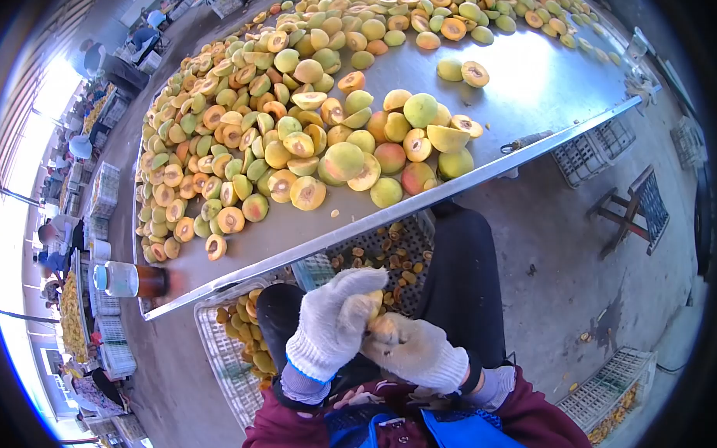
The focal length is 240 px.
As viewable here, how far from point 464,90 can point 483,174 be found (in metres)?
0.228

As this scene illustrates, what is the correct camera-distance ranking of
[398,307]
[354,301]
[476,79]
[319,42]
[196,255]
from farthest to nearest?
[398,307] > [196,255] > [319,42] > [476,79] > [354,301]

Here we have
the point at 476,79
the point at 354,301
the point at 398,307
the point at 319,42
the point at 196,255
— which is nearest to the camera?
the point at 354,301

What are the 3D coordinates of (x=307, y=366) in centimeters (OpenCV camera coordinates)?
(-5.5, 15.7, 22.4)

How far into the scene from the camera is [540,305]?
2.096 feet

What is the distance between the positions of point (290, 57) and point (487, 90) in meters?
0.463

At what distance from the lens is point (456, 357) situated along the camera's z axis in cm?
23.0

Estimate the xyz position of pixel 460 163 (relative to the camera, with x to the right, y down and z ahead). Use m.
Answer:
(0.176, -0.103, 0.372)

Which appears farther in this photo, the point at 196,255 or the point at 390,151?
the point at 196,255

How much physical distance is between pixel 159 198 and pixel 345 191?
1.778ft

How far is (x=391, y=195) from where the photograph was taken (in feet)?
1.312

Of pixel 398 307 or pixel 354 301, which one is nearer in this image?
pixel 354 301

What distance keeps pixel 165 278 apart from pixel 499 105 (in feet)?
3.280

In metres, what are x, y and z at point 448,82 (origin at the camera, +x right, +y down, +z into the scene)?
(0.203, -0.311, 0.433)

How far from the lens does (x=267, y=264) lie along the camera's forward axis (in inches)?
15.23

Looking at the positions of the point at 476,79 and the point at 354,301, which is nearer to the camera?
the point at 354,301

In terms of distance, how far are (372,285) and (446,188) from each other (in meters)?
0.204

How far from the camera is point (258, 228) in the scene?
0.480 metres

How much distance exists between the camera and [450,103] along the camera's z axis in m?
0.429

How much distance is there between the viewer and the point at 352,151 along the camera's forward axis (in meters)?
0.379

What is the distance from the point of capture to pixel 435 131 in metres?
0.334

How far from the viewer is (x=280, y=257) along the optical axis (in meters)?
0.385

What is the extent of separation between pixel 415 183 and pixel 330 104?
0.235 m
